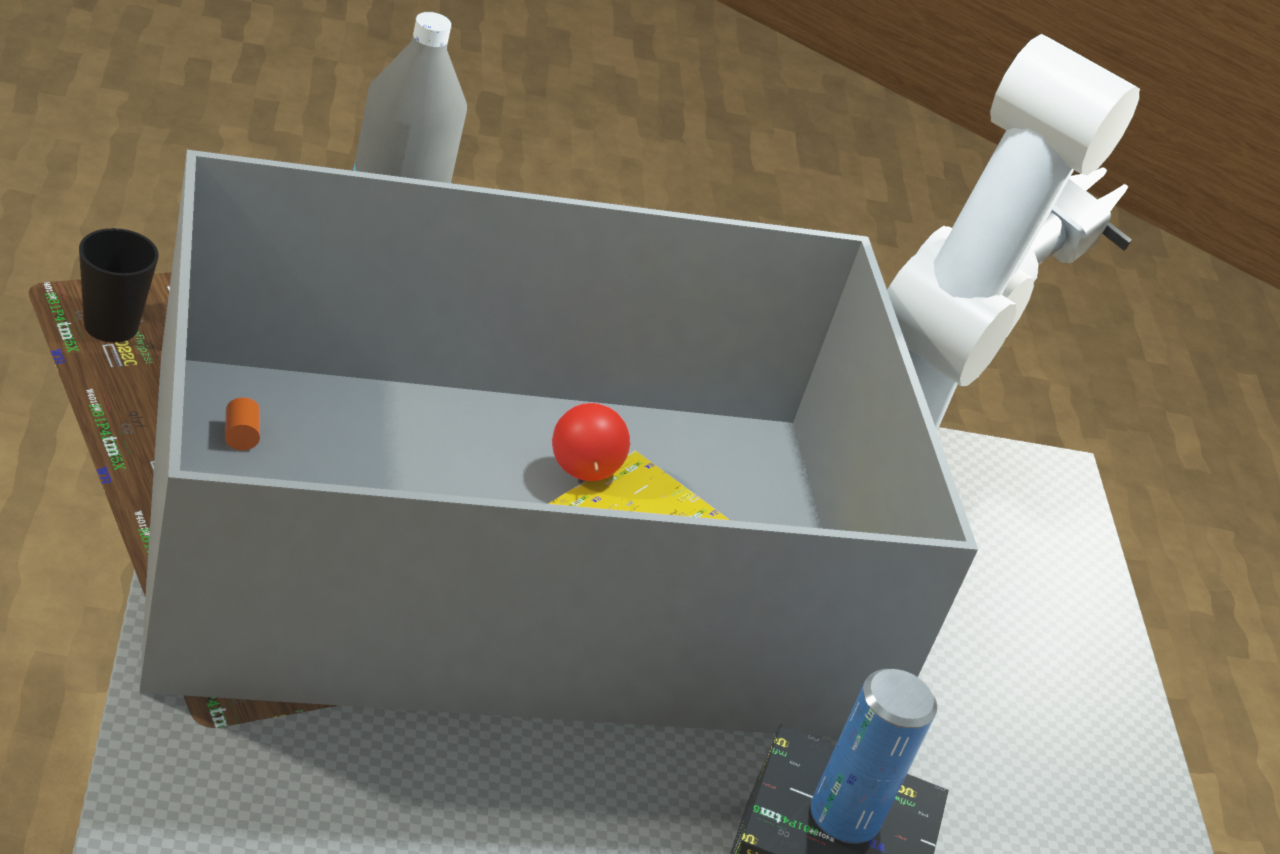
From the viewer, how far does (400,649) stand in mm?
1579

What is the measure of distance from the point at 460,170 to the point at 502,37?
1.717 ft

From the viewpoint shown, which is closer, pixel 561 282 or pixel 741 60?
pixel 561 282

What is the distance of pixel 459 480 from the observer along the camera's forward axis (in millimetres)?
1835

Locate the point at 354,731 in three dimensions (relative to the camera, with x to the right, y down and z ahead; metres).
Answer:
(-0.217, 0.231, 1.596)

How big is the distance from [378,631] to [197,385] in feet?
1.285

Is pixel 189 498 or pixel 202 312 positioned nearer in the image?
pixel 189 498

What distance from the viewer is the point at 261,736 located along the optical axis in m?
1.571

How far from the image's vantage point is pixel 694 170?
4.108 m

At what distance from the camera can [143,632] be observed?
1.613m

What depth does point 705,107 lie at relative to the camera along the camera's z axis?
14.115ft

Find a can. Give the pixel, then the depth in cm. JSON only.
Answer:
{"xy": [873, 755], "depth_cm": 144.3}

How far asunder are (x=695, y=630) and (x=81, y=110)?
8.203ft

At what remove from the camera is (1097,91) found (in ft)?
5.743

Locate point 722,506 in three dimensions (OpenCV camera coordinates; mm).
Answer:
(74, 72, 1894)

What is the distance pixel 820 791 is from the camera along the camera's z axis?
59.01 inches

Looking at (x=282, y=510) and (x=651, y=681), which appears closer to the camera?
(x=282, y=510)

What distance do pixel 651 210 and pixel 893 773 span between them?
0.595 metres
